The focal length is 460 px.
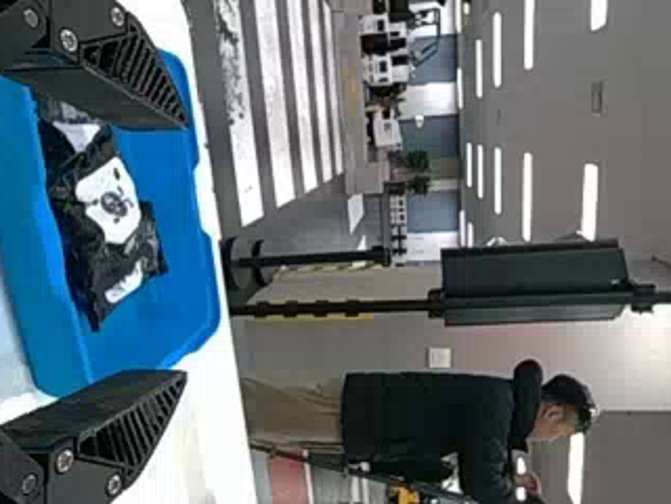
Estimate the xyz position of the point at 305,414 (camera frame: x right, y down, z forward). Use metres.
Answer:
(-0.112, 0.607, 1.699)

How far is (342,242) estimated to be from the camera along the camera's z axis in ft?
20.410

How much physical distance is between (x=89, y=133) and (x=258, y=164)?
2859mm

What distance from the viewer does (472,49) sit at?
7.354 meters

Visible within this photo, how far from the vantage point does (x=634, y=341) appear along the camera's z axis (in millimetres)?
2482

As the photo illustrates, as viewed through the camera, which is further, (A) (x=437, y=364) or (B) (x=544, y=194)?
(B) (x=544, y=194)

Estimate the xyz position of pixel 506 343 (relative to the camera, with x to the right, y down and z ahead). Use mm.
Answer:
(993, 530, 2605)

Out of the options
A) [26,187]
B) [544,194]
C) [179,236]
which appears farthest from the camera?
[544,194]

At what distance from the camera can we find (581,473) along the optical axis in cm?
457.1

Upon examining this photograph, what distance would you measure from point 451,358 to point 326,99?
388.8cm

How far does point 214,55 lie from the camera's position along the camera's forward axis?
257.3 cm

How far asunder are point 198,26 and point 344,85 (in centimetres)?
462.6

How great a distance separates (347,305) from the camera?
194.2 centimetres

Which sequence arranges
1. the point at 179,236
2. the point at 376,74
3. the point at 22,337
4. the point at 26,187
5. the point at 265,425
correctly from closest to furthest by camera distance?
the point at 26,187
the point at 22,337
the point at 179,236
the point at 265,425
the point at 376,74

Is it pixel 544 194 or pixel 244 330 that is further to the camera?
pixel 544 194

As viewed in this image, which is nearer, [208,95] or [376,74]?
[208,95]

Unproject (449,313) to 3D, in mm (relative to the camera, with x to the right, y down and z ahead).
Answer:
(463, 251, 1828)

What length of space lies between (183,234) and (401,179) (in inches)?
290.85

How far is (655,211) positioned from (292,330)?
8.562ft

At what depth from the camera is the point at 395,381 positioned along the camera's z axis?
65.91 inches

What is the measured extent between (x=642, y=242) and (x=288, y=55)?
3265 millimetres

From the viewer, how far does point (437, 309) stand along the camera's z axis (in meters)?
1.803

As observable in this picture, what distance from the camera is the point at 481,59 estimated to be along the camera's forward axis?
7202mm
